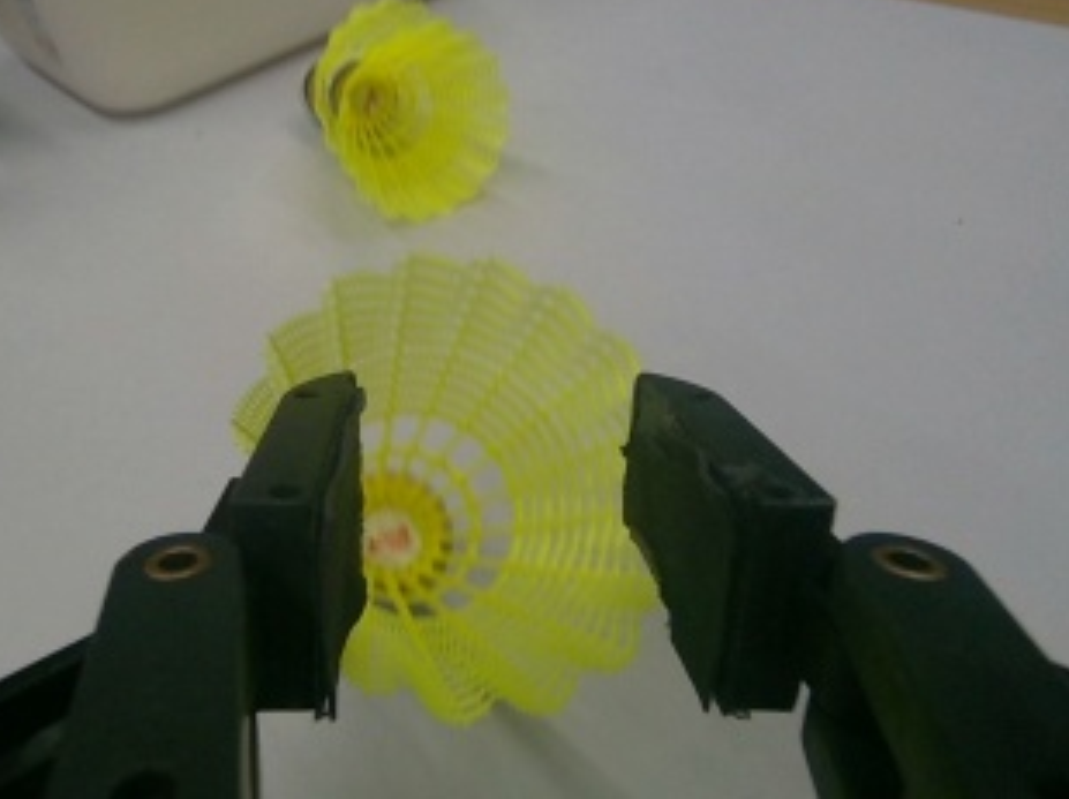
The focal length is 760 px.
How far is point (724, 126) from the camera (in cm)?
29.4
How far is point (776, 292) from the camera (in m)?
0.22
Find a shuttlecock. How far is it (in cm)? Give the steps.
Pixel: (403, 81)
Edge pixels: (334, 31), (483, 181)
Size in the image = √((483 − 334)² + (181 − 31)²) = 211 px
Actual size ≈ 7.7 cm
Depth = focal length × actual size ÷ size in the image = 760 × 7.7 ÷ 211 = 27.7 cm
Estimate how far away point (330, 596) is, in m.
0.08
